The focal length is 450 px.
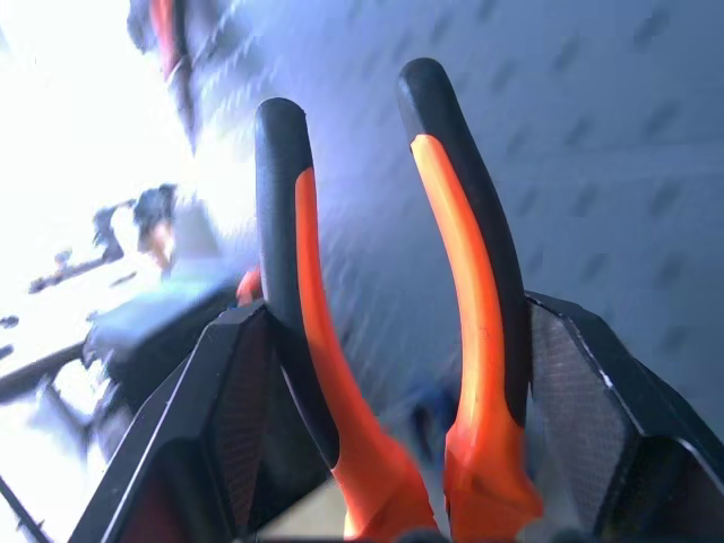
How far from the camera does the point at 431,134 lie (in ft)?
0.31

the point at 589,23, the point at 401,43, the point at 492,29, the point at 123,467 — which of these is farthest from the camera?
the point at 401,43

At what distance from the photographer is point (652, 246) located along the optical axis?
0.13 metres

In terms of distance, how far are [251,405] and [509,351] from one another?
49mm

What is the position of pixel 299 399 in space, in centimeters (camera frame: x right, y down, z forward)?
(-1.1, 2.5, 8.5)

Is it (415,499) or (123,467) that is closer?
(123,467)

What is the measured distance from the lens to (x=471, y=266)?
8.8cm

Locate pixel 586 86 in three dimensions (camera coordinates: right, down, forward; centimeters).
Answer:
(6.6, -5.3, 12.7)

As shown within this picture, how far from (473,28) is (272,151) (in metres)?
0.10

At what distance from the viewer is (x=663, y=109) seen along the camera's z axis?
0.377 feet

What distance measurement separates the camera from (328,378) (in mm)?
84

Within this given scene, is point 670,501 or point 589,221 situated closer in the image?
point 670,501

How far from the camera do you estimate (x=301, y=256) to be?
8.7cm

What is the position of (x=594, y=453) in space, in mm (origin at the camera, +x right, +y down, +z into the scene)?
(37, 28, 68)

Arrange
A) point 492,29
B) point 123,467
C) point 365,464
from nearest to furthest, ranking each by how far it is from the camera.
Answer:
point 123,467 < point 365,464 < point 492,29

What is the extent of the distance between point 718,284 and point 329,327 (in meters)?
0.11

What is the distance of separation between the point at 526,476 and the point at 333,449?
1.48 inches

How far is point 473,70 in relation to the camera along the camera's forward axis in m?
0.15

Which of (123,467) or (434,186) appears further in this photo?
(434,186)

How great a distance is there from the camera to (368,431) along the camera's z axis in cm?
8.4

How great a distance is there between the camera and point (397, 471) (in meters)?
0.09

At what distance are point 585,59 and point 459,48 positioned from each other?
46 millimetres
